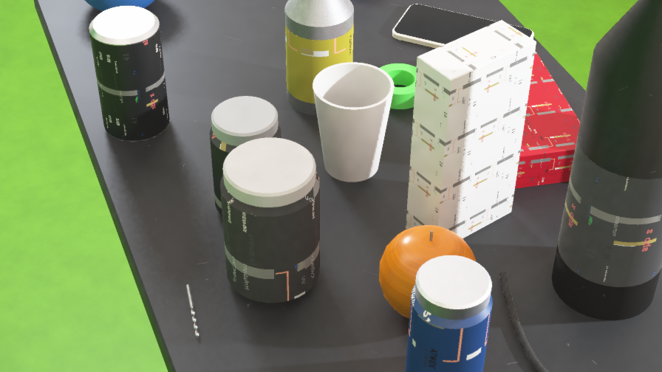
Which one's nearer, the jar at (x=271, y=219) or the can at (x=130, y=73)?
the jar
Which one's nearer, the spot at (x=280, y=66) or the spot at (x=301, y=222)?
the spot at (x=301, y=222)
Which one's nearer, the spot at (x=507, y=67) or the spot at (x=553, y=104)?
the spot at (x=507, y=67)
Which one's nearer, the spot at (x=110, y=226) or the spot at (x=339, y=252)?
the spot at (x=339, y=252)
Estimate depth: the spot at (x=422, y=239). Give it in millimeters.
918 mm
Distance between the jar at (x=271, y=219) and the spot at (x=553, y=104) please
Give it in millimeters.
362 mm
